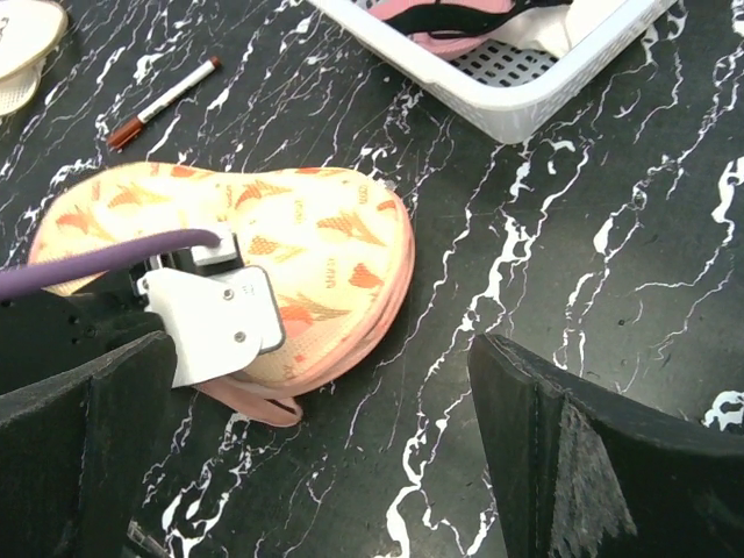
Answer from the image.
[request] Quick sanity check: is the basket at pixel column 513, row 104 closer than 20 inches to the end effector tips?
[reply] Yes
